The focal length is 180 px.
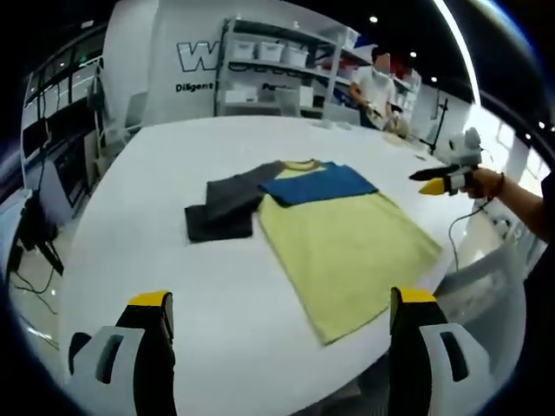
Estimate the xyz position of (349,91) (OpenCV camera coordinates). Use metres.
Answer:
(0.696, -1.187, 1.518)

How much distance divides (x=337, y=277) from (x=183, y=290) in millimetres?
209

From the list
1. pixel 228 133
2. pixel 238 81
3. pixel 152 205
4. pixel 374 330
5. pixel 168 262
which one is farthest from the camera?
pixel 238 81

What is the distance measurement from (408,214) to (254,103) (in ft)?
6.803

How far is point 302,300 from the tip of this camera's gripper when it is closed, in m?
0.109

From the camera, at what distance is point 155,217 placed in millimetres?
278

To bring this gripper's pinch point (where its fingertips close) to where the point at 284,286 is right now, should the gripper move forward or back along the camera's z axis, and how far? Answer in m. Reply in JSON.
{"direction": "forward", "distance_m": 0.098}

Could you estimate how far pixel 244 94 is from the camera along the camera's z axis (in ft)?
6.205

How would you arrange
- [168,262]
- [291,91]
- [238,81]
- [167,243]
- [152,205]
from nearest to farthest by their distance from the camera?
1. [168,262]
2. [167,243]
3. [152,205]
4. [291,91]
5. [238,81]

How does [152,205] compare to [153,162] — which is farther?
[153,162]

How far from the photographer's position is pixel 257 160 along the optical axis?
1.653 ft

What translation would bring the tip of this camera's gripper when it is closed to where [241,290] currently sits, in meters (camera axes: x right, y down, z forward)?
(-0.047, 0.053, 0.084)

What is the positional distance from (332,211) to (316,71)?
241.7 centimetres

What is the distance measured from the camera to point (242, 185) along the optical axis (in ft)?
1.254

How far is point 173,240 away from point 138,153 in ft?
1.543

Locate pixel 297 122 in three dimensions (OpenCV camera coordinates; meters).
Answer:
(0.093, -0.518, 1.039)

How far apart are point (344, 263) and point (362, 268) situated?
0.104ft

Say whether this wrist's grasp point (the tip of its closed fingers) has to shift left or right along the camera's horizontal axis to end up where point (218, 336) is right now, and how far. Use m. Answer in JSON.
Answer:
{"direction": "left", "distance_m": 0.067}

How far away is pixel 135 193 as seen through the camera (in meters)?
0.318

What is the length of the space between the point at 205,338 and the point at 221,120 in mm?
996

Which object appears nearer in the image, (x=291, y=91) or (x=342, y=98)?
(x=291, y=91)

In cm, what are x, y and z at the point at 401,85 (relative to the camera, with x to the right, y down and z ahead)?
(279.5, -284.3, 288.1)

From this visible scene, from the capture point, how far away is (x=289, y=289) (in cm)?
22.0

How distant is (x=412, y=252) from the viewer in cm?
29.3

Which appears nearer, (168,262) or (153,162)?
(168,262)

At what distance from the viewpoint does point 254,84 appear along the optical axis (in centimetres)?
229.4

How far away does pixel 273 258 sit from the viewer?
25.6 centimetres
